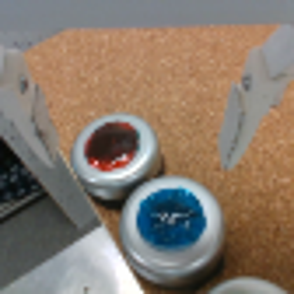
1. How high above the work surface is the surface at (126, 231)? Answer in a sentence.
It's 1.6 inches up.
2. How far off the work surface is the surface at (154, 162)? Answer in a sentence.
It's 1.2 inches up.
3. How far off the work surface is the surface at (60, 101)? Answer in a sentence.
It's 0.0 inches up.
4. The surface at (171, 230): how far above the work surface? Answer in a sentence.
It's 1.8 inches up.
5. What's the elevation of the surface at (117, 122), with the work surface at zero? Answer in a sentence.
Its height is 1.5 inches.
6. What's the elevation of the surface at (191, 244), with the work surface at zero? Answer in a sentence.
Its height is 1.6 inches.
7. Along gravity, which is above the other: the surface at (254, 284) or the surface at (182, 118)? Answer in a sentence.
The surface at (254, 284) is higher.
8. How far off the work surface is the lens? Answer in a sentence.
It's 10.1 inches up.
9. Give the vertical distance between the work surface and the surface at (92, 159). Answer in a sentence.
It's 1.5 inches up.
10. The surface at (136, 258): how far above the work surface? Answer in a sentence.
It's 1.5 inches up.
